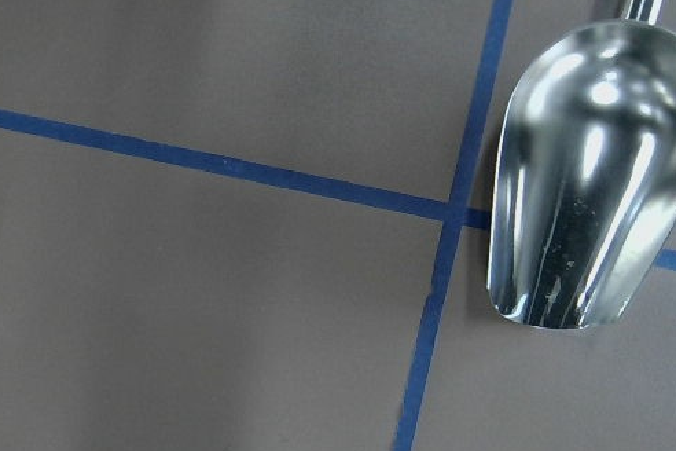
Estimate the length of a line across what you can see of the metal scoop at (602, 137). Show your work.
Physical span: about 14.6 cm
Endpoints: (586, 326), (613, 20)
Span in the image = sqrt((613 - 586)^2 + (326 - 20)^2) = 307 px
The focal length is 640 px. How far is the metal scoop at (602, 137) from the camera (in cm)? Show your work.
Depth = focal length * physical span / span in the image = 640 * 14.6 / 307 = 30.4 cm
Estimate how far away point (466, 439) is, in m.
0.341
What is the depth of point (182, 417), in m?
0.347
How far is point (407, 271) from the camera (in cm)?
34.1
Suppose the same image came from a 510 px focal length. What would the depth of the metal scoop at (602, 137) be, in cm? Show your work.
Depth = focal length * physical span / span in the image = 510 * 14.6 / 307 = 24.3 cm
